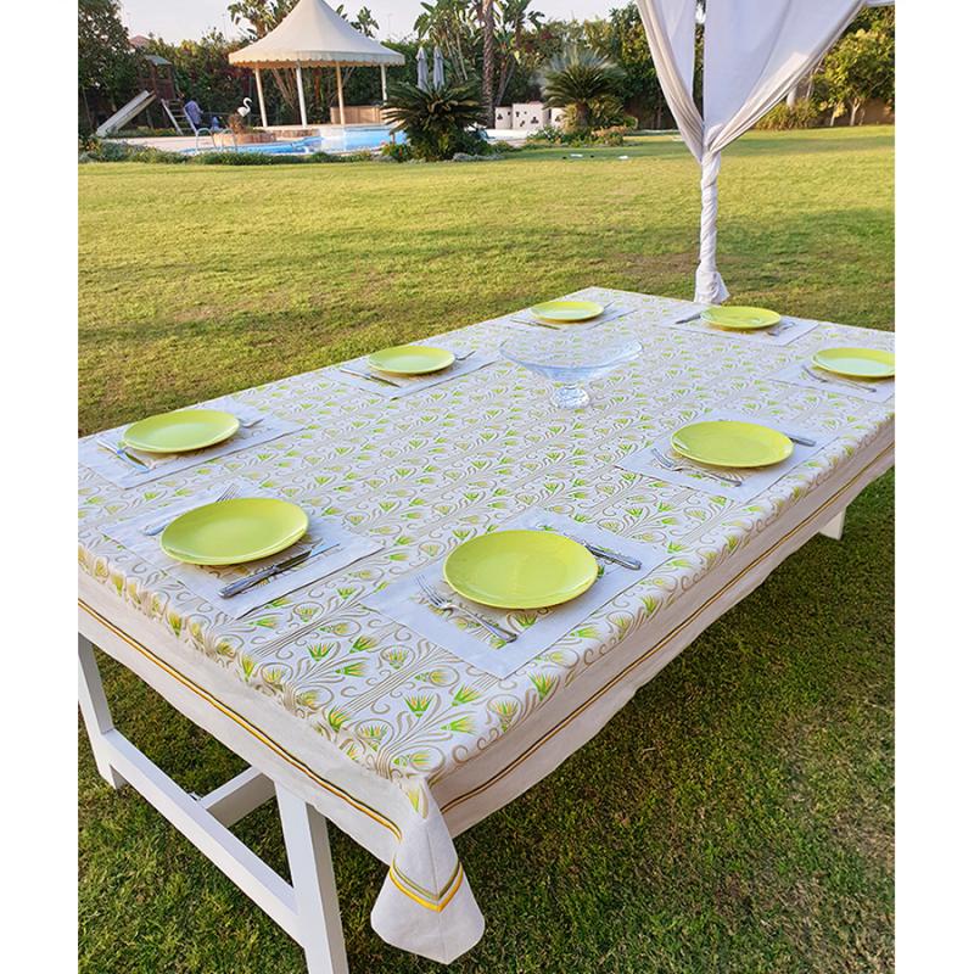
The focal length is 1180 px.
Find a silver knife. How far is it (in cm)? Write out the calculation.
Location: (275, 569)
Endpoints: (219, 594), (340, 542)
Size in pixels = sqrt((340 - 219)^2 + (594 - 542)^2) = 132 px
Real size ≈ 22.5 cm
Distance = focal length * real size / size in pixels = 1180 * 22.5 / 132 = 201.1 cm
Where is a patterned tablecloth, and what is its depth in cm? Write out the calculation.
Location: (420, 508)
Endpoints: (201, 721), (889, 343)
Size in pixels = sqrt((889 - 201)^2 + (721 - 343)^2) = 785 px
Real size ≈ 140.3 cm
Distance = focal length * real size / size in pixels = 1180 * 140.3 / 785 = 210.9 cm
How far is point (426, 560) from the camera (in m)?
2.089
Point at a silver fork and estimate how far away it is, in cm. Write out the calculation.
Location: (464, 611)
Endpoints: (419, 586), (514, 639)
Size in pixels = sqrt((514 - 419)^2 + (639 - 586)^2) = 109 px
Real size ≈ 18.1 cm
Distance = focal length * real size / size in pixels = 1180 * 18.1 / 109 = 195.9 cm
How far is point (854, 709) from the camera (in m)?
3.066
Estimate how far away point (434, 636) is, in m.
1.883
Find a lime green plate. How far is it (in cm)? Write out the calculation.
Location: (520, 569)
Endpoints: (443, 570), (598, 569)
Size in pixels = sqrt((598 - 443)^2 + (570 - 569)^2) = 155 px
Real size ≈ 26.3 cm
Distance = focal length * real size / size in pixels = 1180 * 26.3 / 155 = 200.2 cm
